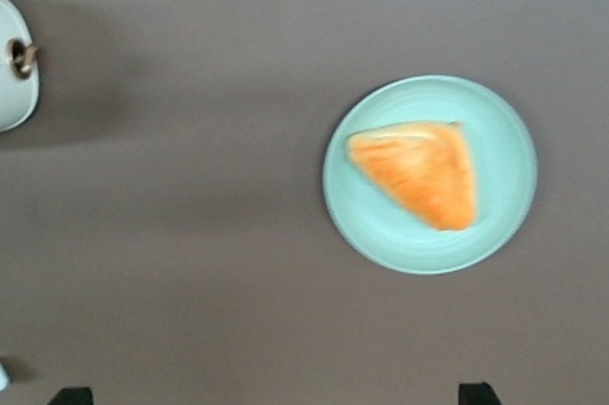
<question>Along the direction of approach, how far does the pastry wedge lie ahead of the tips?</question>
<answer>42.1 centimeters</answer>
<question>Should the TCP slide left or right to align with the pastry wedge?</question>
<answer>Right</answer>
